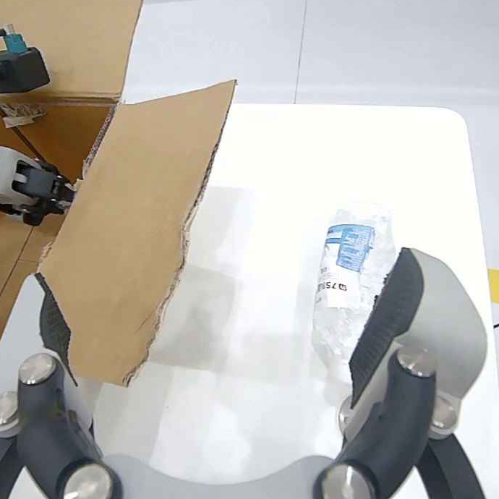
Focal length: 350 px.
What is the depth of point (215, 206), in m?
0.444
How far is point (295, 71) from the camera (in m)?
1.445
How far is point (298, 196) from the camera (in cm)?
43.5
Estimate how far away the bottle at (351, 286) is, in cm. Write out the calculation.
True size ≈ 17.8 cm
Edge pixels: (331, 375), (371, 202)
Size in pixels = √((371 - 331)² + (375 - 202)²) = 178 px
Distance from the camera = focal length × true size / size in pixels = 350 × 17.8 / 178 = 35.0 cm
